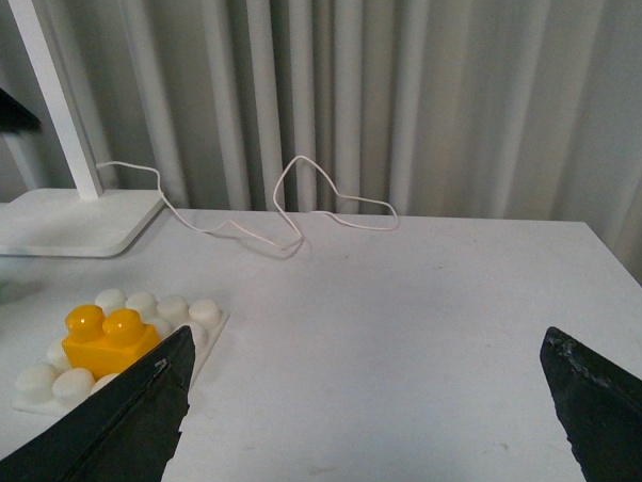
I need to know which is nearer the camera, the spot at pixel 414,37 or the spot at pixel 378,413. The spot at pixel 378,413.
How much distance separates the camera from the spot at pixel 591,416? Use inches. 3.2 in.
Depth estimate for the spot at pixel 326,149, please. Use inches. 22.8 in.
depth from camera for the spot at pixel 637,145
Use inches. 20.7 in.
